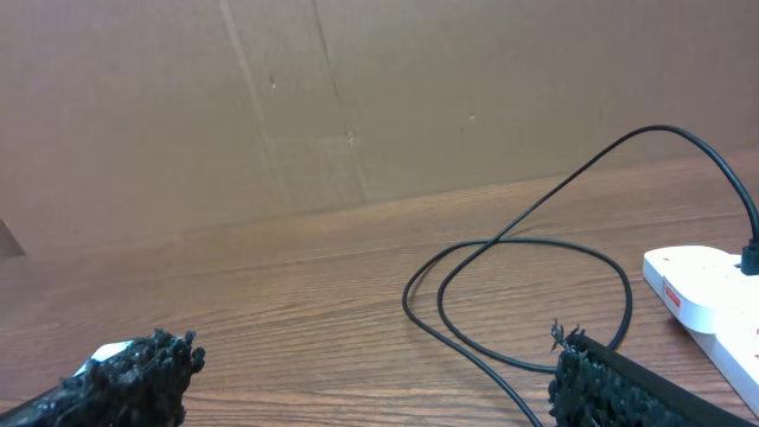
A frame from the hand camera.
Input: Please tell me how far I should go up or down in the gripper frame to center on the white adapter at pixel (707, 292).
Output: Down: 8.9 cm.
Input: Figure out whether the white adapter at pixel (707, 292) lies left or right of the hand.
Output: Right.
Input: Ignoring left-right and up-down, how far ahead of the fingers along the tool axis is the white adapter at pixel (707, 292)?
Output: 14.6 cm.
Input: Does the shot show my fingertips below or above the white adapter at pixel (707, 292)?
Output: Below.
